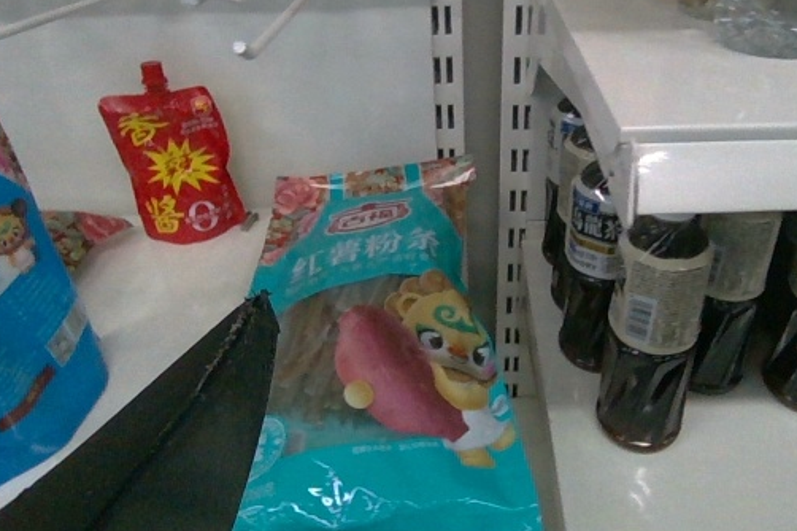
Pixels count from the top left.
Give the horizontal offset in the image from the fingertips to the teal snack packet. Use metres. Reply in plain English.
Answer:
Approximately 0.065 metres to the left.
Would the blue bag remain out ahead of the end effector after it moves 0.1 metres forward? Yes or no?
Answer:
Yes
For the blue bag, what's the left/right correction for the gripper (metres)? Reply in plain English.
Answer:
About 0.291 metres to the left.
Is the gripper going to be short of the teal snack packet even after moving 0.34 metres in the direction it points? Yes or no?
Answer:
No
